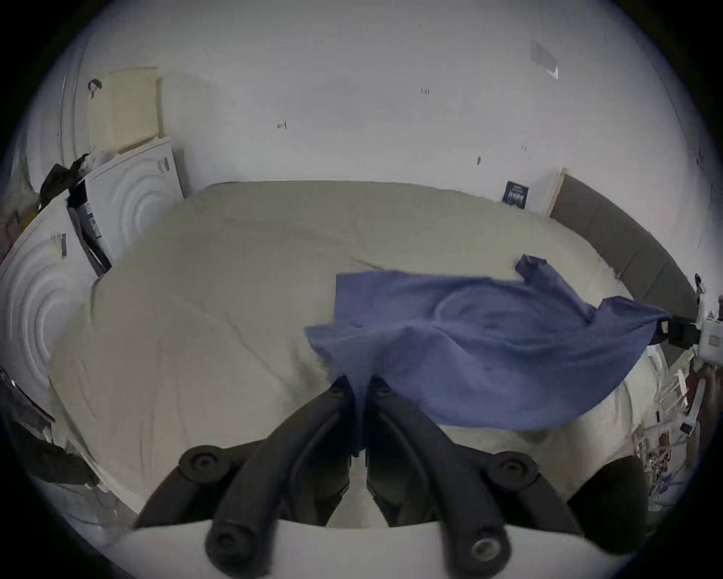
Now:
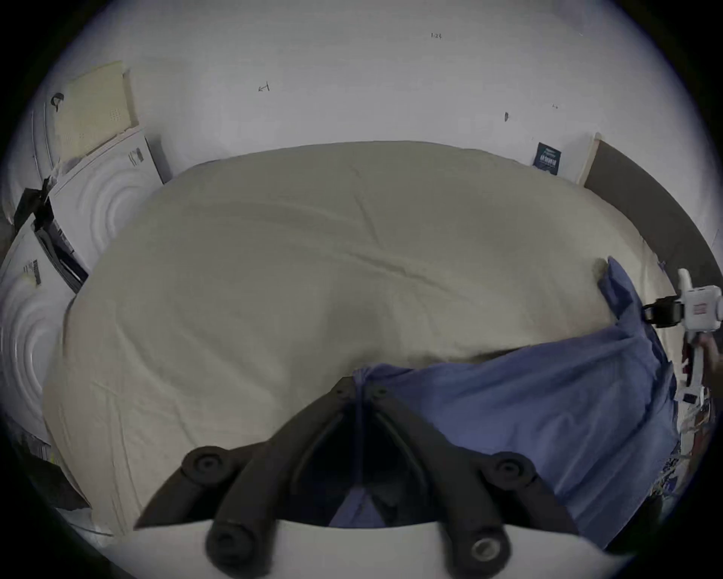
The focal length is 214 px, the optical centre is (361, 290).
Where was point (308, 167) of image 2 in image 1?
[319, 200]
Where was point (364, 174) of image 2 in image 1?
[361, 210]
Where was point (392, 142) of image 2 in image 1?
[383, 182]
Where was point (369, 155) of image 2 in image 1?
[364, 194]
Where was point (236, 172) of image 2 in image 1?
[258, 196]
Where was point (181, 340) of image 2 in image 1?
[240, 302]
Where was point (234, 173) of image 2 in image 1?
[256, 197]
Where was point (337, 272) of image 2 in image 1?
[347, 269]
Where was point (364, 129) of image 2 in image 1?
[361, 170]
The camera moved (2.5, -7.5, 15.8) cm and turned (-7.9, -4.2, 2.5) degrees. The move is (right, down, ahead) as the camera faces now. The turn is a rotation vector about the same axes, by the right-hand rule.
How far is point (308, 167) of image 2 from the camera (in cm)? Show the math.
Same point in image 1: (319, 200)
Lens distortion: too large to triangulate
Depth ≈ 47.5 cm
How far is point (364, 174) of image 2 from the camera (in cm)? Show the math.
Same point in image 1: (361, 210)
Lens distortion: too large to triangulate
Depth ≈ 42.3 cm
